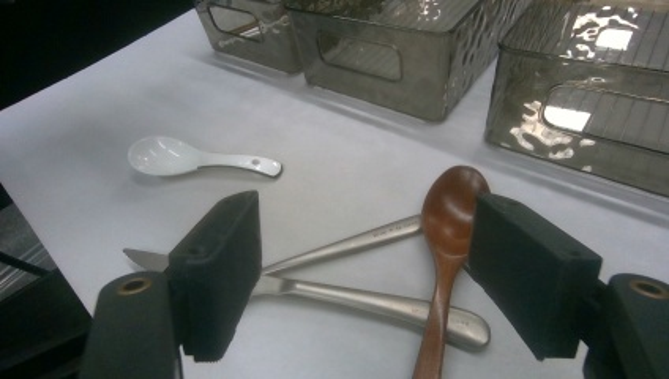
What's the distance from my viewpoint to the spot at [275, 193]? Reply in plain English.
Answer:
261 mm or so.
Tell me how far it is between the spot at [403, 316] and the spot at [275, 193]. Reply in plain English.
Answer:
About 130 mm apart.
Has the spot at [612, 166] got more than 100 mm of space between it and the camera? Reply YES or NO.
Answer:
YES
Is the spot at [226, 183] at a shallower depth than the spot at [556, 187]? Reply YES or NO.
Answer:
NO
